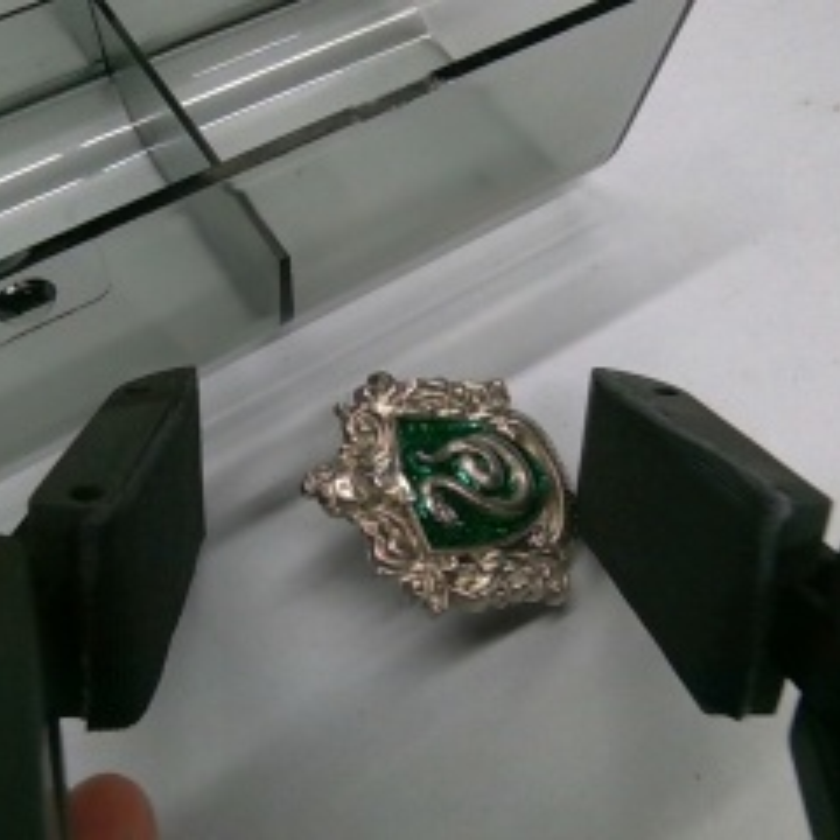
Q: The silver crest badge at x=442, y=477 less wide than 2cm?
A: nope
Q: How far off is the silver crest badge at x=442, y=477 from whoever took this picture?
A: 9.9cm
